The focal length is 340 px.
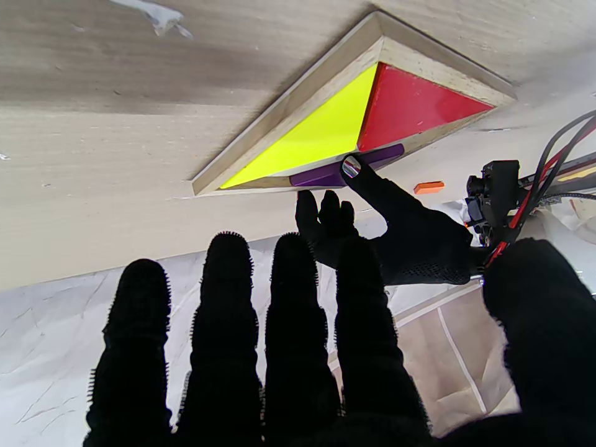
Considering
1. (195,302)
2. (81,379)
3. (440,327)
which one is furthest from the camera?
(440,327)

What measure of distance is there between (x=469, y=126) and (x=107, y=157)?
28.3 cm

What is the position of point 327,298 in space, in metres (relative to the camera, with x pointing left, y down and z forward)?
(-0.066, 0.168, 0.757)

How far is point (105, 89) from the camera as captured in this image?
0.127 metres

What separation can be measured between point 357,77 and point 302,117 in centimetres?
3.4

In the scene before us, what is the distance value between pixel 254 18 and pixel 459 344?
3.492 feet

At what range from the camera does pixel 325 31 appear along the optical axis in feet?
0.425

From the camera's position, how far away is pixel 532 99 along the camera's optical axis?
26.9cm

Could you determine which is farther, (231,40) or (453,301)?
(453,301)

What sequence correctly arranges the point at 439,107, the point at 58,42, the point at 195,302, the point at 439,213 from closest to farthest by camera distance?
the point at 58,42 → the point at 439,107 → the point at 439,213 → the point at 195,302

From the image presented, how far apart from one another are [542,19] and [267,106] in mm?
138

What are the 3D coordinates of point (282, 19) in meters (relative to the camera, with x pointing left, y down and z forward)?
(0.005, -0.070, 0.117)

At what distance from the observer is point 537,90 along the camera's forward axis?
0.830ft

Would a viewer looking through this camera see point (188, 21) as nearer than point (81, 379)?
Yes

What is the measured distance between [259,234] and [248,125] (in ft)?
1.255

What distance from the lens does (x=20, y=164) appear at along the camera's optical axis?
0.517ft

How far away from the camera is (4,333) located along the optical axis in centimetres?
44.6

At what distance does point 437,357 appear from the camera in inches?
35.64

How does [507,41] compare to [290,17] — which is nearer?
[290,17]

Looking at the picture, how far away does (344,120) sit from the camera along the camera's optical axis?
181mm

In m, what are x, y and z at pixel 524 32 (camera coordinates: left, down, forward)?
(-0.113, -0.095, 0.168)

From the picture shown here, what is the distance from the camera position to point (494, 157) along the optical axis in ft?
1.564

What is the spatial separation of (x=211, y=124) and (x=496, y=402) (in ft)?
3.831
